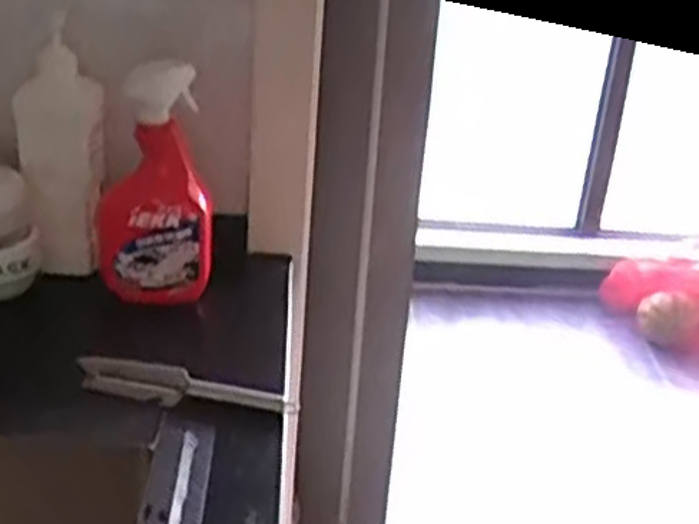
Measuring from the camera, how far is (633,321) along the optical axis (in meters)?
2.19

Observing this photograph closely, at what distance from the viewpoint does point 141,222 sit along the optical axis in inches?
37.73

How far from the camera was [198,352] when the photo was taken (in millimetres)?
1052

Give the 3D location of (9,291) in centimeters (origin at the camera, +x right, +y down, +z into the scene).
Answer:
(-34.3, 3.0, 98.2)

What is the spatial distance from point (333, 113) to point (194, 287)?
52.5cm

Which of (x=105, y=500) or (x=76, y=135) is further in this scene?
(x=76, y=135)

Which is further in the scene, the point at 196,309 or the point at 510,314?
the point at 510,314

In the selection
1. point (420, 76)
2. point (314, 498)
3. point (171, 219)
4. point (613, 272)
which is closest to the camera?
point (171, 219)

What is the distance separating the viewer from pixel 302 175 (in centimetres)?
108.5

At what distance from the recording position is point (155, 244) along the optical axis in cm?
96.6

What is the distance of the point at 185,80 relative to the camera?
0.93 metres

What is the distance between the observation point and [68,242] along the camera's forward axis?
101.5 centimetres

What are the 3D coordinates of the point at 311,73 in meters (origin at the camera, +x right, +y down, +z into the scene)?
(-0.039, -0.195, 1.021)

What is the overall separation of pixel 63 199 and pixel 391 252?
0.60 metres

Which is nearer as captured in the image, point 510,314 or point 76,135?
point 76,135

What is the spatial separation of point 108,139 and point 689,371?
4.825 feet

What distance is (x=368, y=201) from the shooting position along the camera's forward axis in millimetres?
1460

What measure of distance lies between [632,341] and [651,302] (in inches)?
3.63

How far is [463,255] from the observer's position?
209.1cm

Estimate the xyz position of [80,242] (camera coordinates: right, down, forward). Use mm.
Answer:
(-280, -20, 1017)

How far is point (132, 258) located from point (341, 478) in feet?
2.46

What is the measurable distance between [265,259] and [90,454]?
315mm

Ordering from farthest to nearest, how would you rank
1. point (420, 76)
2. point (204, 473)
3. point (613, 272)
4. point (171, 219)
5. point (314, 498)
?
point (613, 272) > point (314, 498) > point (420, 76) > point (171, 219) > point (204, 473)
